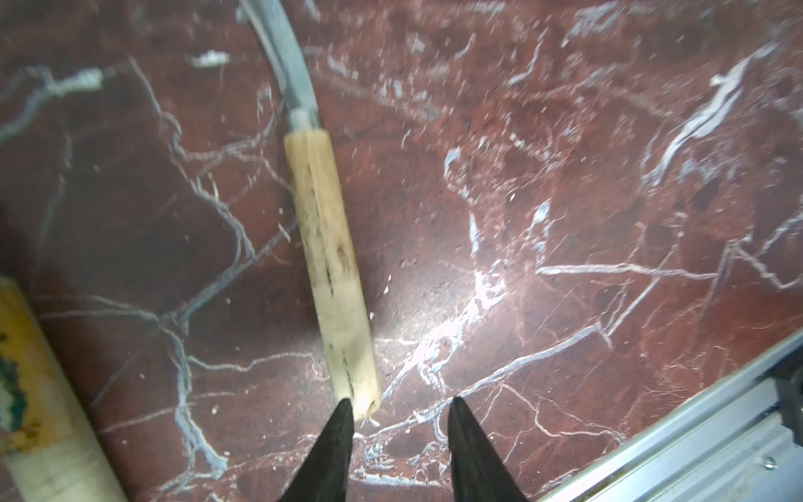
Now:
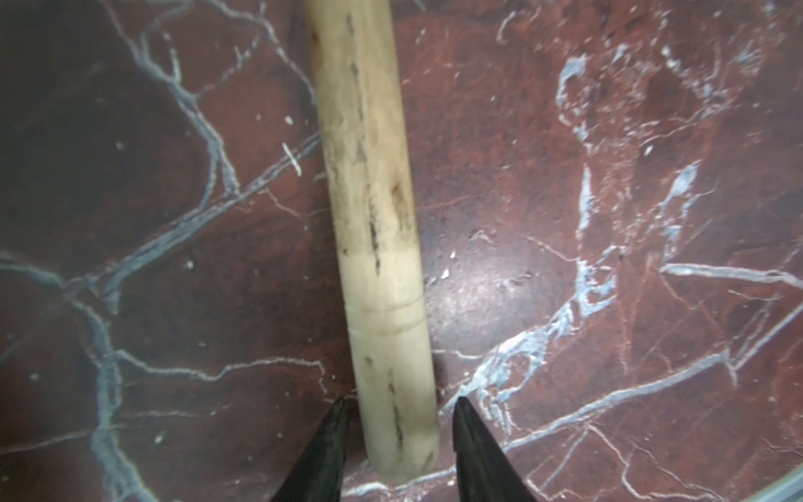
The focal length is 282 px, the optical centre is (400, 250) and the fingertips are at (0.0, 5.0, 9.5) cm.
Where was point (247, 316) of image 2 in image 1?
[264, 329]
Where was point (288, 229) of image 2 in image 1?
[285, 273]
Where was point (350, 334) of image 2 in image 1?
[321, 332]
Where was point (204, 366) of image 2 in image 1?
[240, 361]
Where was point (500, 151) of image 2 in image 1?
[412, 211]
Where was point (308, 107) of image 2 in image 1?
[291, 203]
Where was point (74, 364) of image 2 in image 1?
[164, 367]
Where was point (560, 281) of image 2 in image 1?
[464, 286]
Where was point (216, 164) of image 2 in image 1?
[240, 241]
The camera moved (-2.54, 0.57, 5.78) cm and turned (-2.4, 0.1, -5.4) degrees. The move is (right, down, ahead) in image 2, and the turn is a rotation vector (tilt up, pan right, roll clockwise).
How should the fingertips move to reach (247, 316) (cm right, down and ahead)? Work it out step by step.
Match in image 1: (264, 329)
Lens distortion: small, but non-square pixels can throw off triangulation
Depth by eye ≈ 8.8 cm
Right of the camera = (x − centre x) × depth / focal length = (247 − 400) × 8.8 / 282 = -4.8 cm
Down from the camera = (y − centre y) × depth / focal length = (316 − 250) × 8.8 / 282 = 2.1 cm
From the fingertips = (right, down, depth) − fingertips = (-4.8, 2.1, 8.8) − (0.0, 5.0, 9.5) = (-4.8, -2.9, -0.7) cm
If I closed now, would that point be between the fingertips? no
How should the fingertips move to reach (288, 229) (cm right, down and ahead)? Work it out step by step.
Match in image 1: (285, 273)
Lens distortion: small, but non-square pixels can throw off triangulation
Depth by eye ≈ 8.6 cm
Right of the camera = (x − centre x) × depth / focal length = (288 − 400) × 8.6 / 282 = -3.4 cm
Down from the camera = (y − centre y) × depth / focal length = (229 − 250) × 8.6 / 282 = -0.6 cm
From the fingertips = (right, down, depth) − fingertips = (-3.4, -0.6, 8.6) − (0.0, 5.0, 9.5) = (-3.4, -5.6, -0.9) cm
If I closed now, would that point be between the fingertips? no
